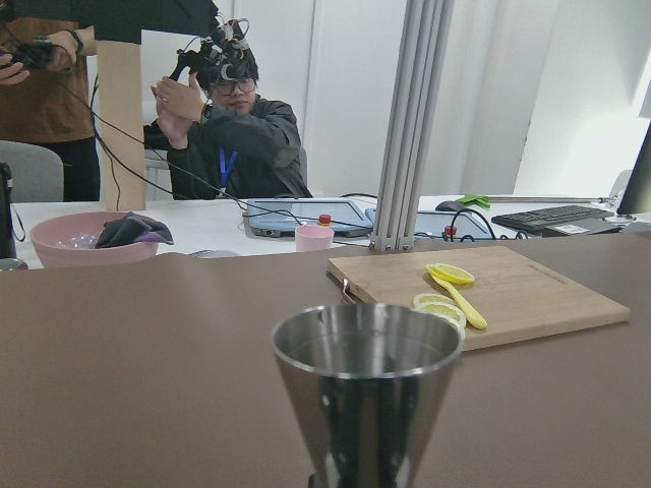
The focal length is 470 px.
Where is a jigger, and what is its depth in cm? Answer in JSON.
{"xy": [364, 366], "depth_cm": 14.6}
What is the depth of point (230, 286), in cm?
60.8
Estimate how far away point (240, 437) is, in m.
0.365
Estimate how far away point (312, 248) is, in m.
0.884
